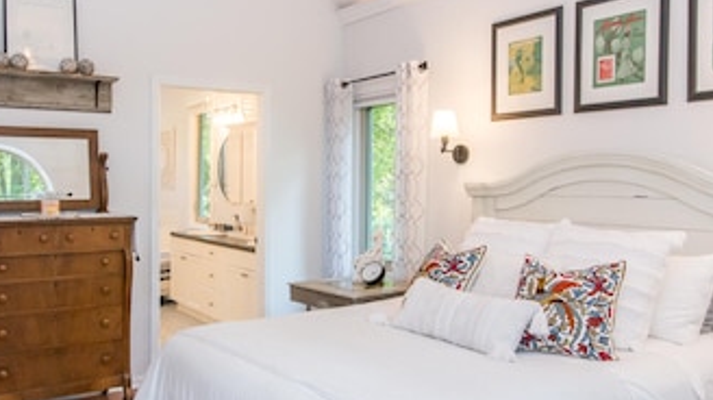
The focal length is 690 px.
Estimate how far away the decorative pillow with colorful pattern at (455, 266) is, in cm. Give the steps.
Edges: (415, 277), (486, 247)
Real size ≈ 34.8 cm
Size in the image = sqrt((486 - 415)^2 + (277 - 247)^2) = 77 px
Depth = focal length * real size / size in the image = 690 * 34.8 / 77 = 311.8 cm
